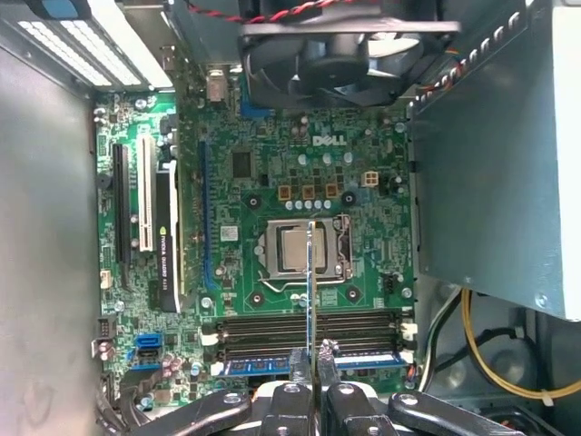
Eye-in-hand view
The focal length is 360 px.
Euclidean the silver power supply box @ [490, 163]–the blue-labelled module @ [363, 362]	6 inches.
distance the CPU socket @ [295, 250] to the black fan @ [336, 54]	6 inches.
depth diff the CPU socket @ [295, 250] - the black fan @ [336, 54]	4 inches.
the surface at [494, 163] depth from viewpoint	7 inches.
distant one of the silver power supply box @ [490, 163], the surface at [501, 364]	The surface at [501, 364].
true distance the surface at [536, 410] to the surface at [448, 119]	10 inches.
camera depth of the blue-labelled module @ [363, 362]	10 inches.
